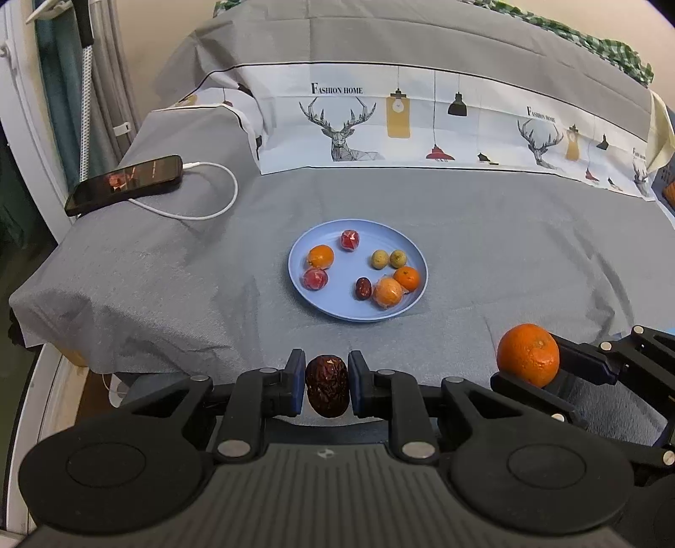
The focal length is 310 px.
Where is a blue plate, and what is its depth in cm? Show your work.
Position in the image: (336, 299)
Edge pixels: (288, 270), (427, 270)
Size in pixels = 427 − 288 = 139 px
Actual size ≈ 19.8 cm
Distance = focal length × actual size ÷ size in pixels = 310 × 19.8 ÷ 139 = 44.2 cm
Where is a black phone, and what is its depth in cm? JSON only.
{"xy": [155, 175], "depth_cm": 32.8}
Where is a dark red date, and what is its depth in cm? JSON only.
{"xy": [364, 290], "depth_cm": 41.7}
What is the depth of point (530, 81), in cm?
62.1
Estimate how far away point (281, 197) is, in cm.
58.0
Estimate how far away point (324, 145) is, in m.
0.710
